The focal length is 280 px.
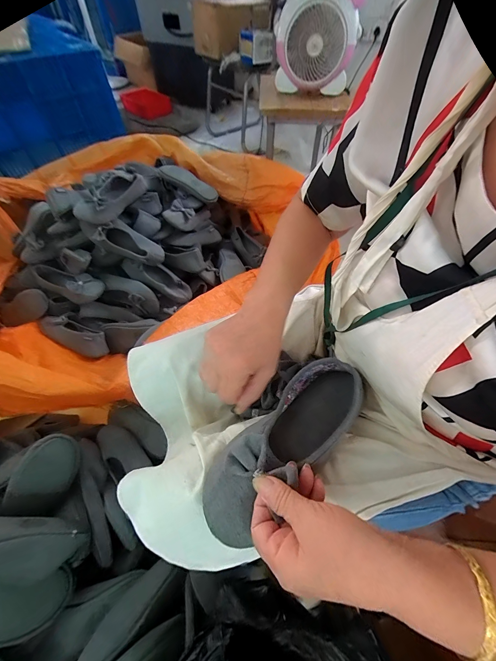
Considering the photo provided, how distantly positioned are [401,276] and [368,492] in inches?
9.55

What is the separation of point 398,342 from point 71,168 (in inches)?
62.74

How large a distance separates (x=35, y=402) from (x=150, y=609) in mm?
441

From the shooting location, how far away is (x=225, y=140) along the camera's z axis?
2.08m

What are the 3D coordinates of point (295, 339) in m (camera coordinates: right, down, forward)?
(0.074, 0.013, 0.428)

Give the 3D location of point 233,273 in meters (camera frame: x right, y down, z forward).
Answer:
(-0.050, -0.208, 0.981)

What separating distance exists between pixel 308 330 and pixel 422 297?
8.87 inches

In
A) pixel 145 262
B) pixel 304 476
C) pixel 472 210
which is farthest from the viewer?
pixel 145 262

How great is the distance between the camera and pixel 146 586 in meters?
0.49

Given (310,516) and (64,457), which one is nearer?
(310,516)

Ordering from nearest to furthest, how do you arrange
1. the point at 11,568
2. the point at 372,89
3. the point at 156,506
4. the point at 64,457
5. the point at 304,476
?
the point at 372,89, the point at 304,476, the point at 156,506, the point at 11,568, the point at 64,457

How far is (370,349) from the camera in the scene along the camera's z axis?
0.30 meters

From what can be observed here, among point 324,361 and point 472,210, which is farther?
point 324,361

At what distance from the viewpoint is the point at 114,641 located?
0.45m

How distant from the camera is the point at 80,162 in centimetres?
126.9

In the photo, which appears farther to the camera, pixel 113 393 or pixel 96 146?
pixel 96 146

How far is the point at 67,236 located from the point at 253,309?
882mm

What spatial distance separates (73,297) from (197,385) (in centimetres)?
68.1

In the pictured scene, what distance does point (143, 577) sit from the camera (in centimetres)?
50.3

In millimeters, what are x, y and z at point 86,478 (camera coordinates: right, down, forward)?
(-328, 299, 581)

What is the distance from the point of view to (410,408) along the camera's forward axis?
26.8cm

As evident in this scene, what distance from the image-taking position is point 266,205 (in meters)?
0.99

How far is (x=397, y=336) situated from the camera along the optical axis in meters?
0.24
